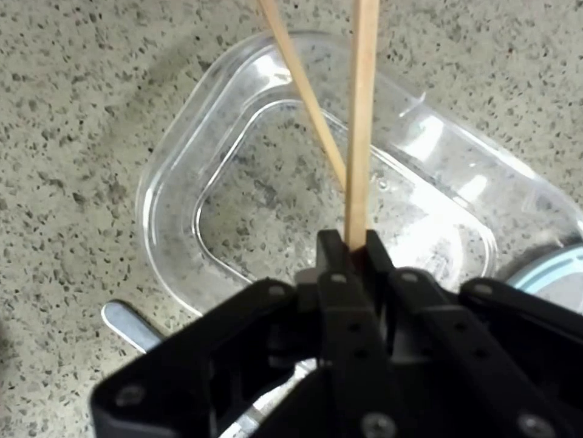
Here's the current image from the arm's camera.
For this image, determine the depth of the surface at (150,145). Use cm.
23.5 cm

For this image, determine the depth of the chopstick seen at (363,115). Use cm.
14.4 cm

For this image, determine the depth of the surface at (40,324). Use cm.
22.7 cm

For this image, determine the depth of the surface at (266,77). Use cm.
24.2 cm

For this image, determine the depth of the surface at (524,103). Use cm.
26.3 cm

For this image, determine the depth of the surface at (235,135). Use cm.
24.0 cm

